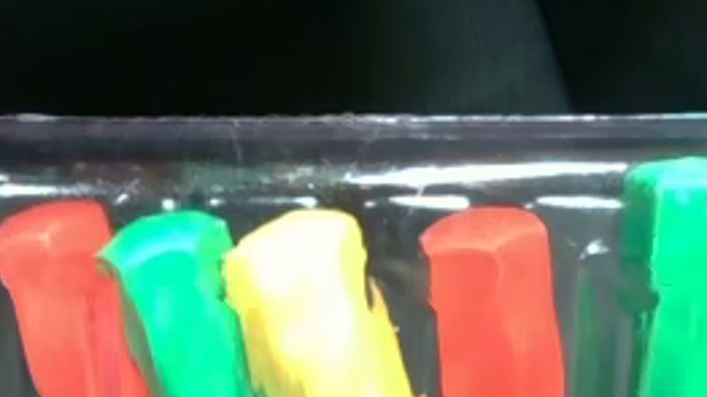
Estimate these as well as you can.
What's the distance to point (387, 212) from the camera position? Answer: approximately 7.2 cm
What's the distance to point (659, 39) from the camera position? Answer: approximately 10.8 cm
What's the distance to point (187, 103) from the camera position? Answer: approximately 12.6 cm
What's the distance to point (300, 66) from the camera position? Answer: approximately 12.6 cm
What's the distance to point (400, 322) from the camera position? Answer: approximately 7.1 cm
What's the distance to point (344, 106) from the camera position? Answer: approximately 12.7 cm
